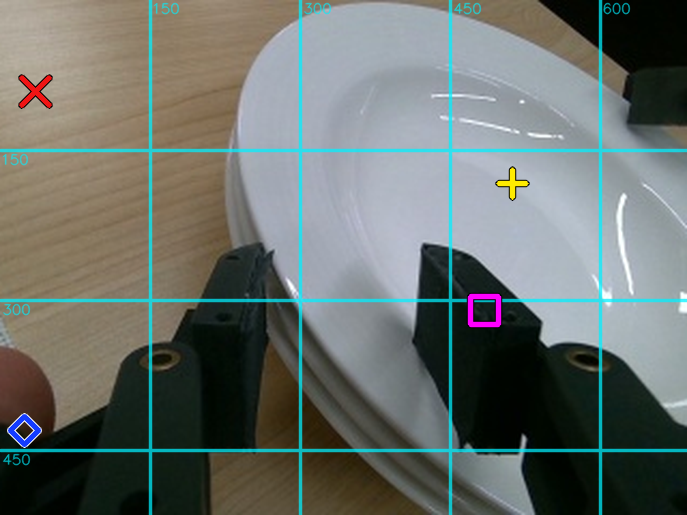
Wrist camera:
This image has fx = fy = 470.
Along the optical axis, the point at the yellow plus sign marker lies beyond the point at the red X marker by 1.6 in.
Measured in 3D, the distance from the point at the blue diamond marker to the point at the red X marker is 6.3 in.
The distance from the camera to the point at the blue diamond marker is 2.4 in.
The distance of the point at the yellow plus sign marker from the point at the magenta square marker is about 6.0 in.
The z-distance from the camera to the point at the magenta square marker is 3.0 in.
